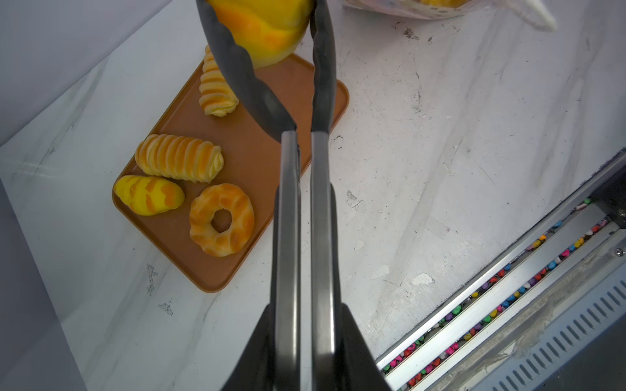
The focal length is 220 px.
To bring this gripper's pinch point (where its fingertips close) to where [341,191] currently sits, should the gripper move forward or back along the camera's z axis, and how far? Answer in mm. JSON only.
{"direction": "forward", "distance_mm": 253}

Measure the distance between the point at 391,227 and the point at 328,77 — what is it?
0.275 m

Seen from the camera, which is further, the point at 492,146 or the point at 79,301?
the point at 79,301

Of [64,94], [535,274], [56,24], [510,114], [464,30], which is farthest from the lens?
[64,94]

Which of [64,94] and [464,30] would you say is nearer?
[464,30]

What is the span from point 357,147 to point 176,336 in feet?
1.315

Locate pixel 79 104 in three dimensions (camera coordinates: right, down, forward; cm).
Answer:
(-45.8, -16.7, 44.2)

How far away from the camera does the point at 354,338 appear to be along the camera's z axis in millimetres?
63

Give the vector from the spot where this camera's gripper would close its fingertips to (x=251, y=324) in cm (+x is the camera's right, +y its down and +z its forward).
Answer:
(-8.4, 13.6, 24.1)

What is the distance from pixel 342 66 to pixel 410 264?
1.049ft

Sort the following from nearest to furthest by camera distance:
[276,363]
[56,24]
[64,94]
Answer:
[276,363] < [56,24] < [64,94]

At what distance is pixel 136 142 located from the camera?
1.349 ft

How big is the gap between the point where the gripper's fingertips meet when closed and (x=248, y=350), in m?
0.039

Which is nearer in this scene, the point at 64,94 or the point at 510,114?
the point at 510,114

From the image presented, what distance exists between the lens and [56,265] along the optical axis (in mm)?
394

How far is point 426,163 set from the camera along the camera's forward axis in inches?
13.26

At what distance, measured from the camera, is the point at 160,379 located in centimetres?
34.0

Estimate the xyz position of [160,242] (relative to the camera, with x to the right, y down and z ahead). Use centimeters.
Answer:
(-24.6, 7.8, 36.9)

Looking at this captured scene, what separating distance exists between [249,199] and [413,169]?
262 mm

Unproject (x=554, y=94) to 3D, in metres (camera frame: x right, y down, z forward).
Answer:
(0.369, -0.138, 0.328)

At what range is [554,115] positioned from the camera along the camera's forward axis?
0.324 m

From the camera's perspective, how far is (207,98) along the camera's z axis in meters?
0.358

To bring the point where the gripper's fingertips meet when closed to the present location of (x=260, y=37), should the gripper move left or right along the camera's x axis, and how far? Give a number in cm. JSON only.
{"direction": "left", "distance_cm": 2.3}

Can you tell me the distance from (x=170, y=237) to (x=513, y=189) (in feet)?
1.745

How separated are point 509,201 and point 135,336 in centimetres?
60.3

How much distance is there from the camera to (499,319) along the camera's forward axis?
0.975 ft

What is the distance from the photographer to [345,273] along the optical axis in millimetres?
328
